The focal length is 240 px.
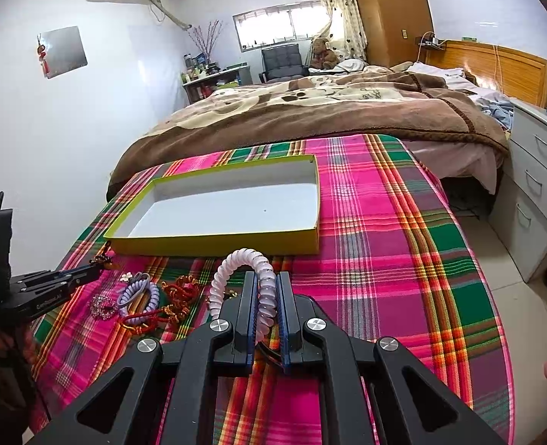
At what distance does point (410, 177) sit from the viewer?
282 millimetres

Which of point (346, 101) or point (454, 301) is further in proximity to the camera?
point (346, 101)

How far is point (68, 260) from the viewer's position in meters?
0.293

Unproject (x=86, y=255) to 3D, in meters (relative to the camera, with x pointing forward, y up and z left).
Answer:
(0.294, -0.056, 0.306)

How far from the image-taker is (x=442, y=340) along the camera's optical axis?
0.125 m

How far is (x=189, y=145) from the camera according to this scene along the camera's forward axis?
78.3 centimetres

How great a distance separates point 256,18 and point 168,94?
4.883 feet

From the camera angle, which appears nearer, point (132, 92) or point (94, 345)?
point (94, 345)

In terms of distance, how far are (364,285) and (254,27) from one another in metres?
3.202

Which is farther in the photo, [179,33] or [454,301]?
[179,33]

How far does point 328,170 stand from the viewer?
334 millimetres

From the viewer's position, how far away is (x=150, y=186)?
14.37 inches

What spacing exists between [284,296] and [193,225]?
23.2cm

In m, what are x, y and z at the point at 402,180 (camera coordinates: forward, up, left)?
(0.281, 0.056, -0.175)

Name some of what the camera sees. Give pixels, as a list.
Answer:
- pale pink spiral hair tie (243, 269)

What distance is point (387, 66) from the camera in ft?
5.388

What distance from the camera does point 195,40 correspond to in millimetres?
2247

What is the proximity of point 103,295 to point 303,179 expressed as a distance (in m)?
0.308
